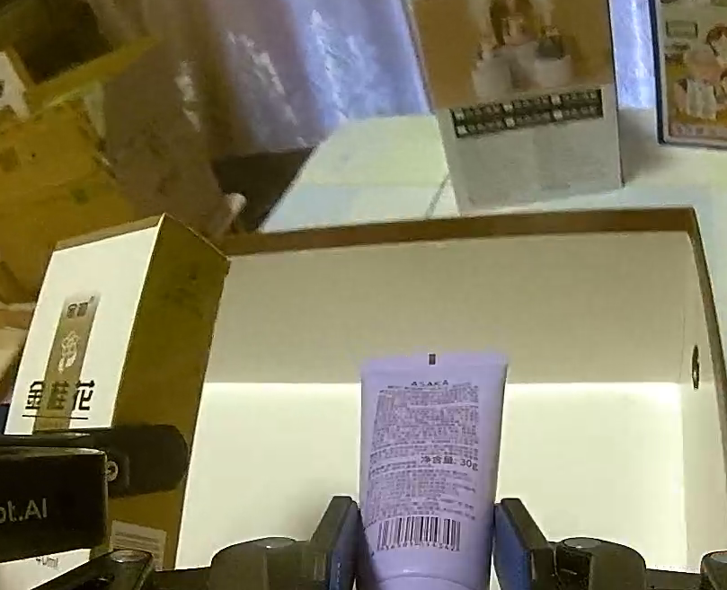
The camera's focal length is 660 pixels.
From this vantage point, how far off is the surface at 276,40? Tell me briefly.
It's about 159.4cm away.
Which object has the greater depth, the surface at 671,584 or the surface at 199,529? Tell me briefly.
The surface at 199,529 is the farther one.
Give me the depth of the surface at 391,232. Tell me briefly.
It's about 32.7cm away.
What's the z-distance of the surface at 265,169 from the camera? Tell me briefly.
I'd say 171.1cm.
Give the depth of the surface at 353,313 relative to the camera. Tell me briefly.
Its depth is about 36.7cm.
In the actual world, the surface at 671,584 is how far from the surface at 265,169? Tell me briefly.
My estimate is 169.7cm.
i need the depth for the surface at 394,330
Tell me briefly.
That's 36.8cm.
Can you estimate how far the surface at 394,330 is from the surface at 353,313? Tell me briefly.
About 2.4cm apart.
